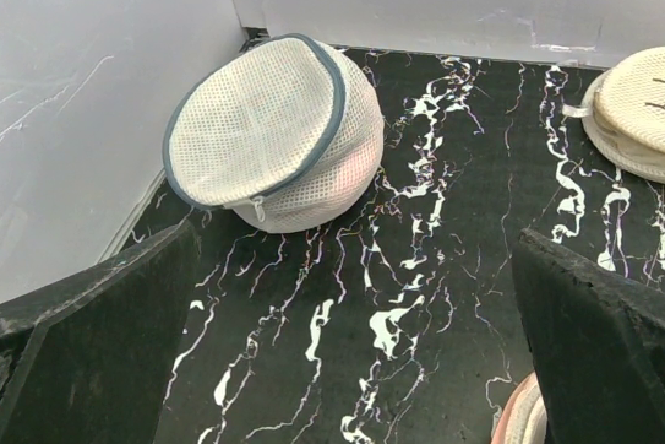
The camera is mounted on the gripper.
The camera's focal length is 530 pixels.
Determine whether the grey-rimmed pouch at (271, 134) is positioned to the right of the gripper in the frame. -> no
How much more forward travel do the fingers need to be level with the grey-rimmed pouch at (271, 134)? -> ~8.4 in
